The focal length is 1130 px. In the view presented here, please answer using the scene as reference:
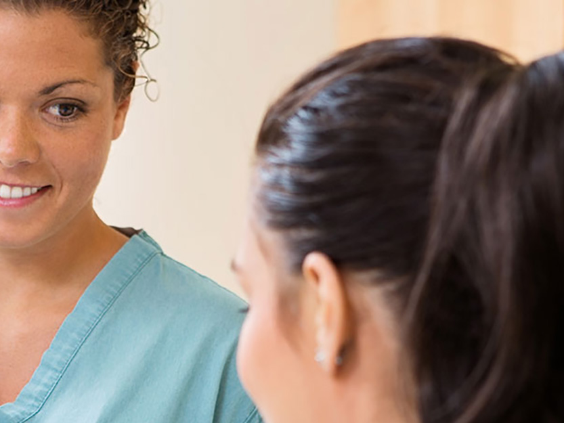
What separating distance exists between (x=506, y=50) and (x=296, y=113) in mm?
1441

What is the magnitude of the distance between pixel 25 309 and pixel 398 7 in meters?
1.34

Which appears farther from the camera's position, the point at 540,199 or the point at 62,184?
the point at 62,184

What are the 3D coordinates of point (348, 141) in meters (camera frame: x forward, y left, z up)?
(0.72, -0.04, 0.04)

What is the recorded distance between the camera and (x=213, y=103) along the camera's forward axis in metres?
2.63

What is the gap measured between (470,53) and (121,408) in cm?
59

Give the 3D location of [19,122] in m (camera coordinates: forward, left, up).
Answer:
(1.11, 0.26, 0.09)

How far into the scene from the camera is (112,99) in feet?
3.96

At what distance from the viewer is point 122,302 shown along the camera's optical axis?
126 cm

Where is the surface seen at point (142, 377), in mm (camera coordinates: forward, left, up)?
(1195, 148, -177)

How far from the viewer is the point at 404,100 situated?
2.35 ft

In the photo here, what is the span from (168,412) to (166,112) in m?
1.49

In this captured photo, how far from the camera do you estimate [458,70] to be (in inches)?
28.6

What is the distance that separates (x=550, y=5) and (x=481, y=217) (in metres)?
1.53

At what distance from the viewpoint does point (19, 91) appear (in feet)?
3.62

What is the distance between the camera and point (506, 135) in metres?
0.65

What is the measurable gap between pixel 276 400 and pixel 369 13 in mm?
1755

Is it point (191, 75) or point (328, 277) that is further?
point (191, 75)

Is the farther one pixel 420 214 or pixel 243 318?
pixel 243 318

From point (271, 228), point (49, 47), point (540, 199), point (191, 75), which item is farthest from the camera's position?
point (191, 75)

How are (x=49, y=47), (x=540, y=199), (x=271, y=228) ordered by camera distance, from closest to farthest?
(x=540, y=199)
(x=271, y=228)
(x=49, y=47)

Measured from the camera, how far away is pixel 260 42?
8.73ft

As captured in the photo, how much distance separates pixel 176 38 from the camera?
2.57 metres
